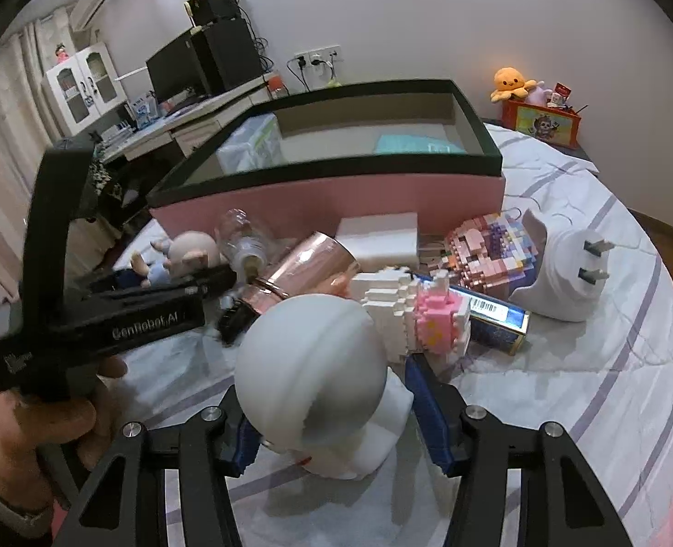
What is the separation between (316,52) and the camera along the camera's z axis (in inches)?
42.09

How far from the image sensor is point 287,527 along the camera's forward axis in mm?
83

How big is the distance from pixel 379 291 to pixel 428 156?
0.084m

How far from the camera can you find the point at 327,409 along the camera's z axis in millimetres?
64

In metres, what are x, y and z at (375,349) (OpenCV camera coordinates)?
(0.011, 0.021, 0.076)

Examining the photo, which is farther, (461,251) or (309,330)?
(461,251)

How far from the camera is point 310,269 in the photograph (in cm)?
13.1

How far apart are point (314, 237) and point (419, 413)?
0.096m

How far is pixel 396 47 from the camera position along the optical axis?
3.110 ft

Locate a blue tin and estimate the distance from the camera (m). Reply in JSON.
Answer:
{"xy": [498, 323], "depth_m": 0.108}

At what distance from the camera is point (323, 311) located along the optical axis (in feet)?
0.241

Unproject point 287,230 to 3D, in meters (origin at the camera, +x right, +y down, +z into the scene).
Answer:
(-0.036, -0.032, 0.205)

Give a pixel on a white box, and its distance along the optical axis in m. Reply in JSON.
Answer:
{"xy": [379, 240], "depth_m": 0.158}

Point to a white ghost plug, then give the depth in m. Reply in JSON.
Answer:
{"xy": [558, 272], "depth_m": 0.095}

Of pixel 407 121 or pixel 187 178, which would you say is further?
pixel 407 121

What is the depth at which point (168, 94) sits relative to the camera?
128.2 cm

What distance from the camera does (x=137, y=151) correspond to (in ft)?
3.934

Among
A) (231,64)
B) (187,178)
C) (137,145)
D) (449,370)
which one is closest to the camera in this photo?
(449,370)

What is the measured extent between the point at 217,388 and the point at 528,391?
15.8cm

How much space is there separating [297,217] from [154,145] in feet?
4.744
